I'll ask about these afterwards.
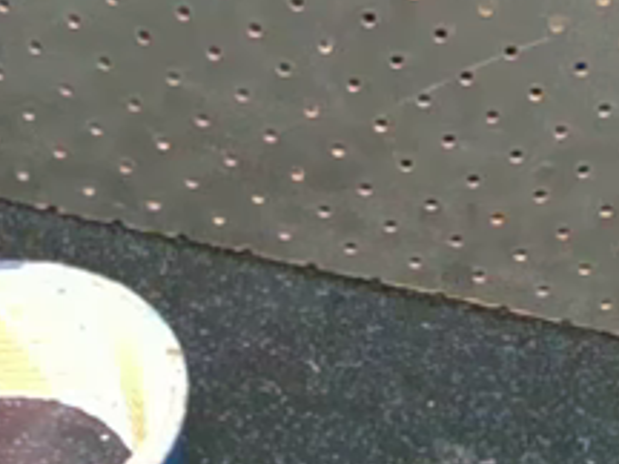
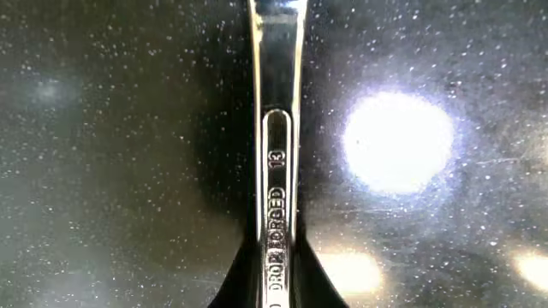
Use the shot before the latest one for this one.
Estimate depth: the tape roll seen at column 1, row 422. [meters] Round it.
0.30
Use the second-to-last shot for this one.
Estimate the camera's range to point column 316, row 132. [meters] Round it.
0.36
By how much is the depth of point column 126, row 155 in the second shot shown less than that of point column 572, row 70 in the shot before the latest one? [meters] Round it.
0.24
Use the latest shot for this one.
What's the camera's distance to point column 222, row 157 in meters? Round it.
0.09
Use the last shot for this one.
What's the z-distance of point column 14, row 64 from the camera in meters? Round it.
0.08
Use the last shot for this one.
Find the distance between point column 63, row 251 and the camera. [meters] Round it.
0.11
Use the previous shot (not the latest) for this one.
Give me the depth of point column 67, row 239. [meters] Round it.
0.38
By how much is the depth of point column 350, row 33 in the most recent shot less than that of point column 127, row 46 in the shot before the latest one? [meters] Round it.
0.27
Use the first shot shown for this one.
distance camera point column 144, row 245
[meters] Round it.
0.38
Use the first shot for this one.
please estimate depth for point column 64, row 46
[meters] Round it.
0.35
